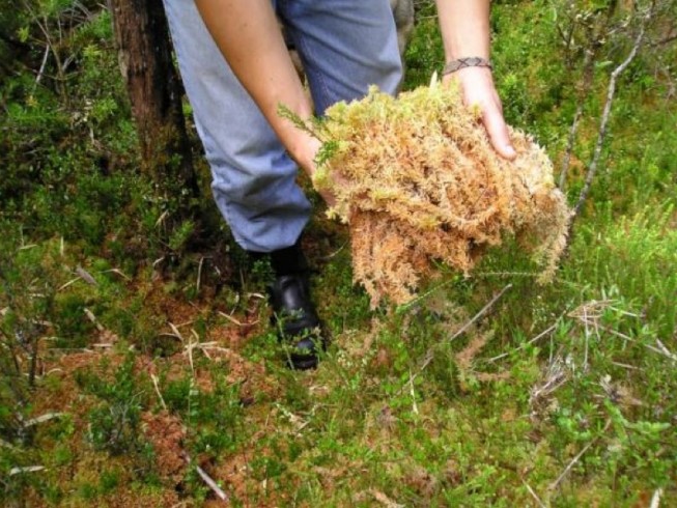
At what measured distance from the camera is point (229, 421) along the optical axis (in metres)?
2.64

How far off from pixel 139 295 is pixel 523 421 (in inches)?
73.4

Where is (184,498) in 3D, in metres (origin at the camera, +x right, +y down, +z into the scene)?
(-0.55, 0.86, 2.42)

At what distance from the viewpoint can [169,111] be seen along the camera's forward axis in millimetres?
3000

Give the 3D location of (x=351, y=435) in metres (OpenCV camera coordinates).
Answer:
(0.05, 0.65, 2.46)

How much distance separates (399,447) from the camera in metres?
2.32

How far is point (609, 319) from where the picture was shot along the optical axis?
2041 millimetres

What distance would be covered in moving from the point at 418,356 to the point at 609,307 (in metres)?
0.78

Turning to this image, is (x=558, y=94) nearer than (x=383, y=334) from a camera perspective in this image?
No

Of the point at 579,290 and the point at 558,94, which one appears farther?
the point at 558,94

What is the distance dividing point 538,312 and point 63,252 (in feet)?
7.55

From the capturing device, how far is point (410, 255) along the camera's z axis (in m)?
1.94

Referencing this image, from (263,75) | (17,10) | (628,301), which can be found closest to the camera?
(263,75)

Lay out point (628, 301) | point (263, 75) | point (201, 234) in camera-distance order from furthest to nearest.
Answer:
point (201, 234)
point (628, 301)
point (263, 75)

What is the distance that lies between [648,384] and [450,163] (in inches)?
37.6

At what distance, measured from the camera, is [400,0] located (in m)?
3.70

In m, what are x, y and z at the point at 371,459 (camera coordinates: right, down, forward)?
(0.10, 0.64, 2.12)

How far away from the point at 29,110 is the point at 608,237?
3.09 m

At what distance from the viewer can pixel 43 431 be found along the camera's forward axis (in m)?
2.53

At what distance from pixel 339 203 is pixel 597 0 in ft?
4.57

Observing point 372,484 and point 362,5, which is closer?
point 372,484

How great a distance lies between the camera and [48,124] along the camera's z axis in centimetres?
379

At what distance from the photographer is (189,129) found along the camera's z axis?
3920 mm
